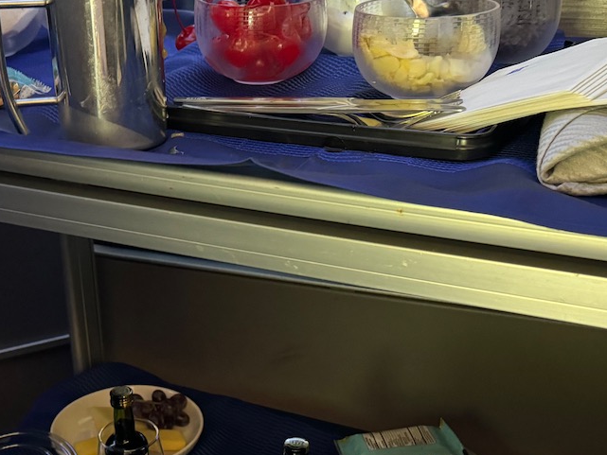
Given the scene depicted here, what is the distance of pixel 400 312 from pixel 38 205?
25.4 inches

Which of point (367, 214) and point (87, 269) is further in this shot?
point (87, 269)

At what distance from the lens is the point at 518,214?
1.71 feet

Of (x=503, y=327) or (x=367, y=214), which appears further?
(x=503, y=327)

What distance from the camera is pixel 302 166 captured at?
0.59 meters

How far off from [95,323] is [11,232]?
0.36 m

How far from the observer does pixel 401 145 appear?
0.61 metres

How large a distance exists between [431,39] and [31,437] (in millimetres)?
648

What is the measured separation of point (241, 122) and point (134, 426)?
468 millimetres

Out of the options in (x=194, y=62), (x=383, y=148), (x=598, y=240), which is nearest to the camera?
(x=598, y=240)

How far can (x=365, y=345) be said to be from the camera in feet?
4.14

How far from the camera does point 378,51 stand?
73 cm

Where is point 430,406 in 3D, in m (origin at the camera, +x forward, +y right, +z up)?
(1.25, 0.16, -0.23)

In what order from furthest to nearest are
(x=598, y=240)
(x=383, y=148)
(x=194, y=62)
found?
1. (x=194, y=62)
2. (x=383, y=148)
3. (x=598, y=240)

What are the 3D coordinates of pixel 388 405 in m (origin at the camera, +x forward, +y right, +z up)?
(1.28, 0.11, -0.24)

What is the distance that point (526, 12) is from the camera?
89cm

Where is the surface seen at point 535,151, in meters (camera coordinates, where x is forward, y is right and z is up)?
(0.62, 0.14, 0.05)

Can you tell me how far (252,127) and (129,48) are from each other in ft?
0.31

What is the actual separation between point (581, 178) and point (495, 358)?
0.68 metres

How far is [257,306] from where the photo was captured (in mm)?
1310

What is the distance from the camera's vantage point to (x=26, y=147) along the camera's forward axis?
0.64m

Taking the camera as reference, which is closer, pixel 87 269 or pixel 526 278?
pixel 526 278

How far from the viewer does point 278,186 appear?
0.58 metres
